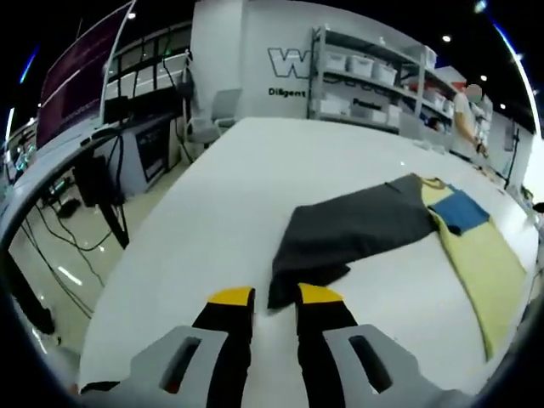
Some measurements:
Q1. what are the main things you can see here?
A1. gripper fingers, fabric, a white table, shelves, a chair, cables, a person

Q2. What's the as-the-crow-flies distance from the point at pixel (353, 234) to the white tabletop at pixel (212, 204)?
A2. about 18.3 cm

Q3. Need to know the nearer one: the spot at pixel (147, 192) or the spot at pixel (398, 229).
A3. the spot at pixel (398, 229)

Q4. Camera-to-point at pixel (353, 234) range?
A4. about 18.6 cm

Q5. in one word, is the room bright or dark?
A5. bright

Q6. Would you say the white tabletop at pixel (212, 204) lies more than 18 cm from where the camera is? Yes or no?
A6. yes

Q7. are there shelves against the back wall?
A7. yes, with bins on them

